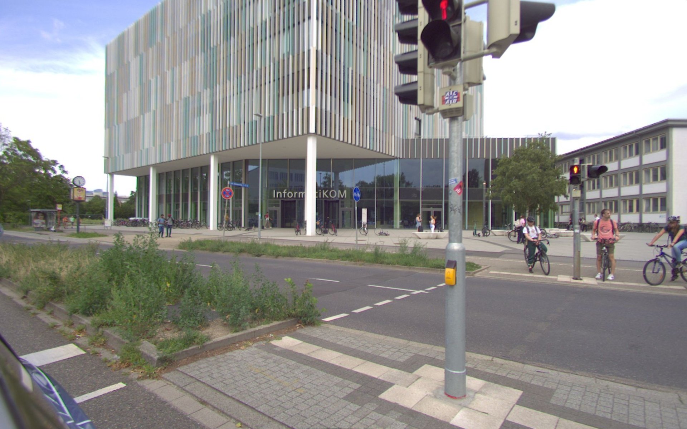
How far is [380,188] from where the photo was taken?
40.1 metres

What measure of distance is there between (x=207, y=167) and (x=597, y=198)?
52.2 metres

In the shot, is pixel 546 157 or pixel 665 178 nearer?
pixel 546 157

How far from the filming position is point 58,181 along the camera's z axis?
58.8 m

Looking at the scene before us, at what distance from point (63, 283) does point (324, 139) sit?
2634 centimetres

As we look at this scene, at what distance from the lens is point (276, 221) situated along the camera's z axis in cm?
4124

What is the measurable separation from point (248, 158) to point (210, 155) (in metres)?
4.21

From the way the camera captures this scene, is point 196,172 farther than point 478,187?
Yes

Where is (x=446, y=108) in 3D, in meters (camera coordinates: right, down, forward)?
(0.86, -0.81, 2.86)

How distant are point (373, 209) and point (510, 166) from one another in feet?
71.2

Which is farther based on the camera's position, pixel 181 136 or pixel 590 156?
pixel 590 156

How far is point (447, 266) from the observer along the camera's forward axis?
11.1 m

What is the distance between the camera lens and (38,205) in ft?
223

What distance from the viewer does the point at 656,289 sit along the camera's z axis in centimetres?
835

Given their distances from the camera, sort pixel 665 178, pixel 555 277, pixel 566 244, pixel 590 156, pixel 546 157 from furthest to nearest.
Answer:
1. pixel 590 156
2. pixel 665 178
3. pixel 546 157
4. pixel 566 244
5. pixel 555 277

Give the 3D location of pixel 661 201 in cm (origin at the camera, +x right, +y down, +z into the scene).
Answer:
(3402, -116, 3756)

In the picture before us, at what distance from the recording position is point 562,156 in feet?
65.7

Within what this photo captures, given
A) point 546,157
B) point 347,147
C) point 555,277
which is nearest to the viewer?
point 555,277

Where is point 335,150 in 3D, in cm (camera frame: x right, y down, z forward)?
(-31, -614, 3584)

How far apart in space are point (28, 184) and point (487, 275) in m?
79.0

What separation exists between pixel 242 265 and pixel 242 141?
79.6ft

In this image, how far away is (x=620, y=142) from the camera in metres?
43.4

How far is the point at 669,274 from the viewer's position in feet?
29.2
